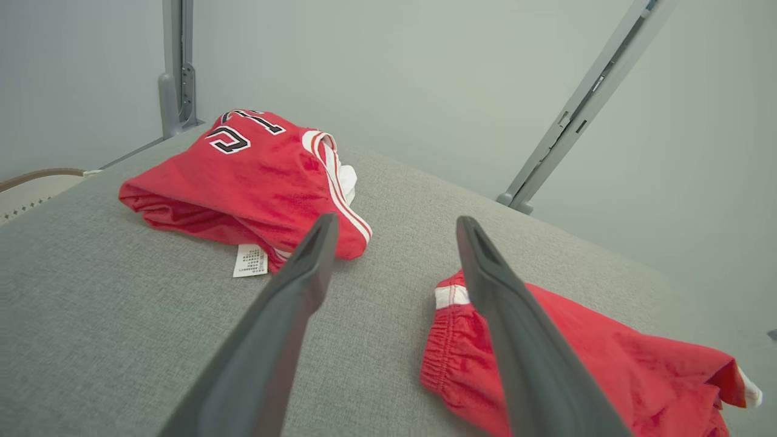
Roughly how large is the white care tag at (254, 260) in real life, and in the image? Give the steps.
Physical span ~ 2.6 cm
Edges: (236, 260), (267, 260)
Span in the image = 267 - 236 = 31 px
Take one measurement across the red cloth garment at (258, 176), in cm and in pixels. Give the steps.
Physical span ~ 11.6 cm
Edges: (234, 244), (280, 117)
Span in the image = sqrt((280 - 234)**2 + (244 - 117)**2) = 135 px
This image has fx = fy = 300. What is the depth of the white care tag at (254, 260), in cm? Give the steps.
Distance = focal length * physical span / span in the image = 300 * 2.6 / 31 = 25.2 cm
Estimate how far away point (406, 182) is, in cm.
43.1
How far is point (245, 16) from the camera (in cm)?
72.9
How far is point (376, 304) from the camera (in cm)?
25.2
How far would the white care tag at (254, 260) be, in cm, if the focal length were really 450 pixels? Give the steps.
Distance = focal length * physical span / span in the image = 450 * 2.6 / 31 = 37.7 cm
